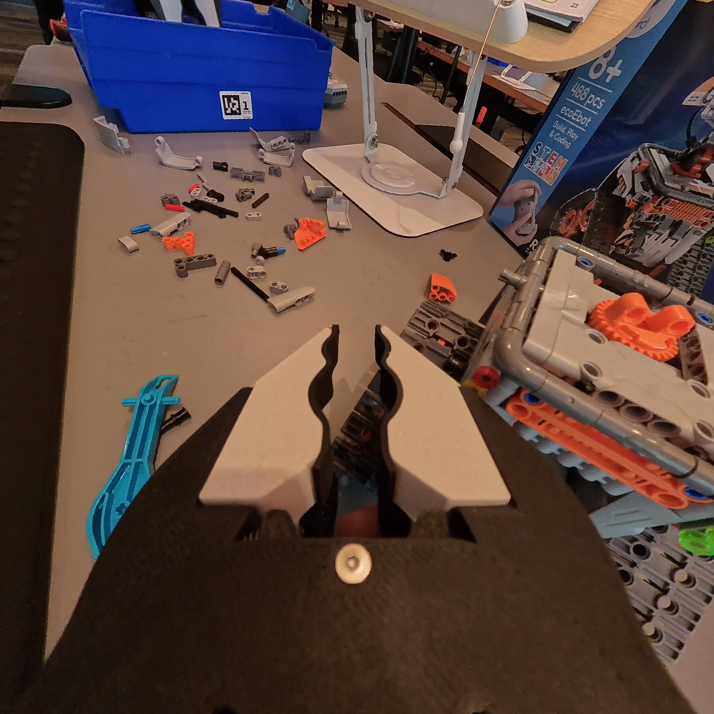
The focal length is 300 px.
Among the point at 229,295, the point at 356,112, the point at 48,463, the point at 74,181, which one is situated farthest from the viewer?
the point at 356,112

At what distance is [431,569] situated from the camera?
0.160ft

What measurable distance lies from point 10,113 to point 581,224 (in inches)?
25.22

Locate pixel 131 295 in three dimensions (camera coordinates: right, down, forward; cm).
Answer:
(-16.8, -4.6, 22.3)

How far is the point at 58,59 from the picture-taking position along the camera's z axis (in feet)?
1.55

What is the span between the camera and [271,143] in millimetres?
399

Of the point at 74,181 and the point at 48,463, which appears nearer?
the point at 48,463

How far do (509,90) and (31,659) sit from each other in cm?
234.0

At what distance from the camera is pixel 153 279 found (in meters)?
0.24

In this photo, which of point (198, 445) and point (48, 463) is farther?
point (48, 463)

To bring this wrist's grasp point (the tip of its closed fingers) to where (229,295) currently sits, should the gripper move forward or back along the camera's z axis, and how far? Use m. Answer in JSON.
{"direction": "forward", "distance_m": 0.088}

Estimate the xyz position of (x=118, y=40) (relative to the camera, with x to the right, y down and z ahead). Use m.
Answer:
(-0.242, -0.321, 0.304)

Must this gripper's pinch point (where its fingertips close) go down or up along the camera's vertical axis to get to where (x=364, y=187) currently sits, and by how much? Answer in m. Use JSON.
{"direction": "up", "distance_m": 0.202}

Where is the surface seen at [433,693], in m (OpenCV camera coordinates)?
(0.010, 0.042, 0.038)

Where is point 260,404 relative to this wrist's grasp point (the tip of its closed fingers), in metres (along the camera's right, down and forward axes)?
(-0.029, 0.029, -0.066)

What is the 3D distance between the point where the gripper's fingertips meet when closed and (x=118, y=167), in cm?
36.0

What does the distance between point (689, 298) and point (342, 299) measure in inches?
8.05

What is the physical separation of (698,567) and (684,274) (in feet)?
0.71

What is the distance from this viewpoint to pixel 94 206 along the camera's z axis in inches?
10.87

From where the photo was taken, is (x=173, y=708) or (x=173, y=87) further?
(x=173, y=87)

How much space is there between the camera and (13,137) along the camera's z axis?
0.28 meters

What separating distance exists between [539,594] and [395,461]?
0.111 feet

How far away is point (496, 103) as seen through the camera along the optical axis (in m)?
1.95

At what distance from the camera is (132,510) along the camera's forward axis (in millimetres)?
61

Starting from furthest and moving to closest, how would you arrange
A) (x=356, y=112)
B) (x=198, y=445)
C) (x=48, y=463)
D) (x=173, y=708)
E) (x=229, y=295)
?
(x=356, y=112) → (x=229, y=295) → (x=48, y=463) → (x=198, y=445) → (x=173, y=708)

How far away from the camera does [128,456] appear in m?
0.15

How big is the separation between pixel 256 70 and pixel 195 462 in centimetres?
50.6
